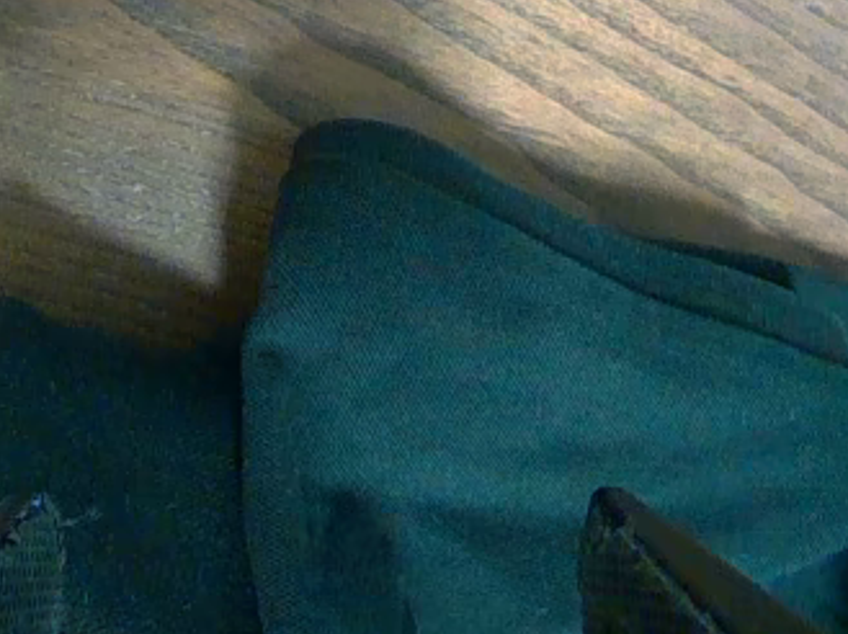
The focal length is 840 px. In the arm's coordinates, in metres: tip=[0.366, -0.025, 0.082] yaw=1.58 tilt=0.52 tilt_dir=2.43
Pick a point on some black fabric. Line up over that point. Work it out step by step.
Black fabric: pixel (318, 493)
Spot straight below the gripper: (168, 384)
Error right in the picture ~ 0.028 m
Error up in the picture ~ -0.022 m
Picture right, in the arm's axes = (cos(yaw), sin(yaw)) = (cos(1.58), sin(1.58)) = (-0.009, 1.000)
Picture up, in the arm's axes = (-sin(yaw), cos(yaw)) = (-1.000, -0.009)
Move = error right * picture right + error up * picture up = 0.028 * (-0.009, 1.000) + (-0.022) * (-1.000, -0.009) = (0.022, 0.028) m
New position = tip + move = (0.366, -0.025) + (0.022, 0.028) = (0.388, 0.003) m
Length of the move = sqrt(0.022**2 + 0.028**2) = 0.036 m
Lined up before the move (within 0.02 m)? 0.036 >= 0.02, so no
